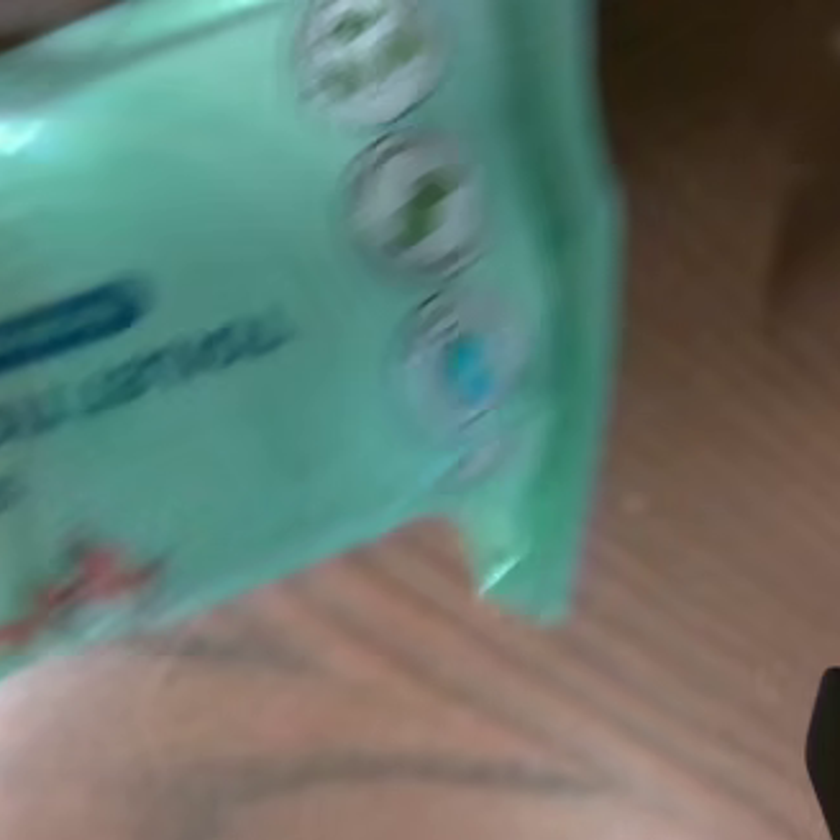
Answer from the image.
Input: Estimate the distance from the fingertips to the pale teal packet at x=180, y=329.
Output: approximately 6.1 centimeters
